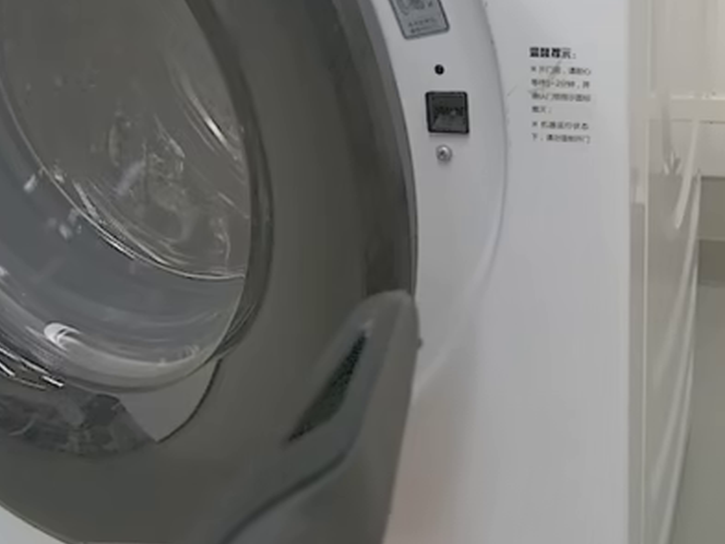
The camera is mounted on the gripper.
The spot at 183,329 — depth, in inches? 23.6
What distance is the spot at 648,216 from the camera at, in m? 0.476
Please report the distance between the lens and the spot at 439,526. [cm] 56.8
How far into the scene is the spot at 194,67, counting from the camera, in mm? 538
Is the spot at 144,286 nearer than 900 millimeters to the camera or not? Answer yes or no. yes
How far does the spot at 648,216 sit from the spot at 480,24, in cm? 13.7
